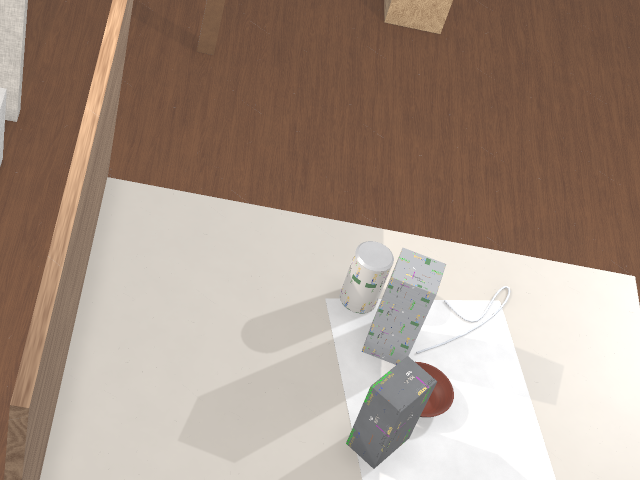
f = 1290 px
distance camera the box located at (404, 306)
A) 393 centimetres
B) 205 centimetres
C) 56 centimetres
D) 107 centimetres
B

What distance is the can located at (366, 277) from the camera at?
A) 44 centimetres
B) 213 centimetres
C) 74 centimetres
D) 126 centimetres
B

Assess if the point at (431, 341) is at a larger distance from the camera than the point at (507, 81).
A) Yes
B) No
B

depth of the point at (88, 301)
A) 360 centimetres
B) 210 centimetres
B

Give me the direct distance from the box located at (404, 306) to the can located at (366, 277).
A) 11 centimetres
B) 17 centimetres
A

